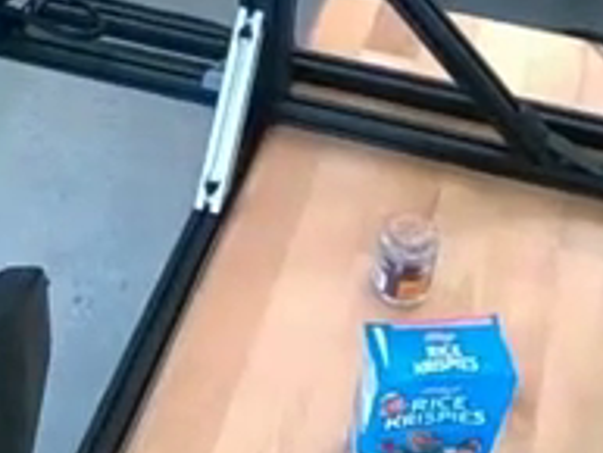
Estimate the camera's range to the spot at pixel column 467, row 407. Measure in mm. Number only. 554
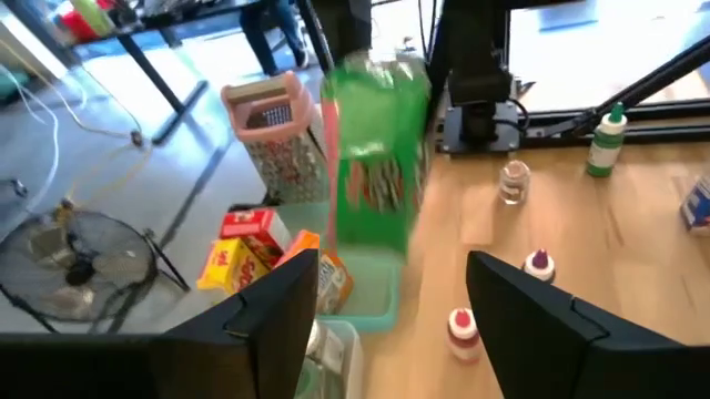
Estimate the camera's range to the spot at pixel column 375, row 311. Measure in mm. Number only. 492
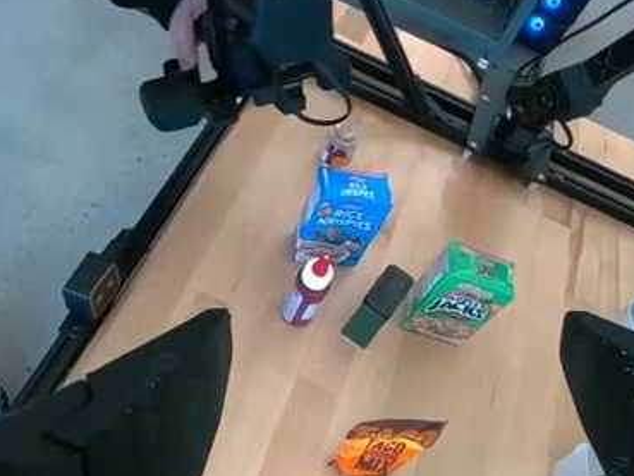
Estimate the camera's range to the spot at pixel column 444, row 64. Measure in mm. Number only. 878
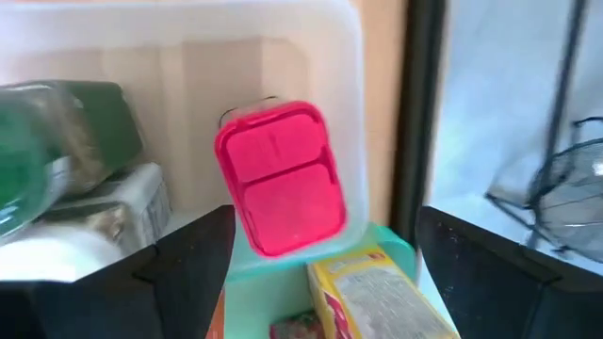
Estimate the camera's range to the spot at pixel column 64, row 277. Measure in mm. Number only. 97
